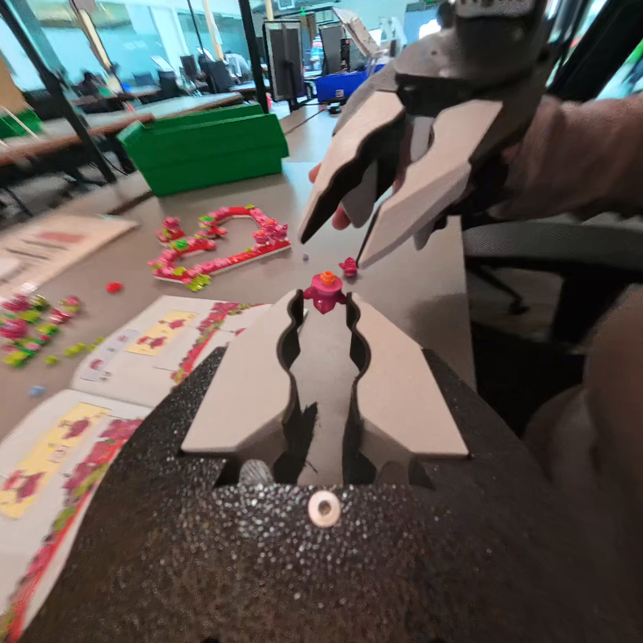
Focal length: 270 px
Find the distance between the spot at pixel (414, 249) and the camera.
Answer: 32.1 cm
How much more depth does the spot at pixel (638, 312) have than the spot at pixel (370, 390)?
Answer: 7.1 cm
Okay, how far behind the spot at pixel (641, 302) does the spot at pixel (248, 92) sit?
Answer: 324.2 cm
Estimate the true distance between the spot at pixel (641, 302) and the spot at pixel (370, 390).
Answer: 18.7 cm
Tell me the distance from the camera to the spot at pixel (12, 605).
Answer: 12.7 cm
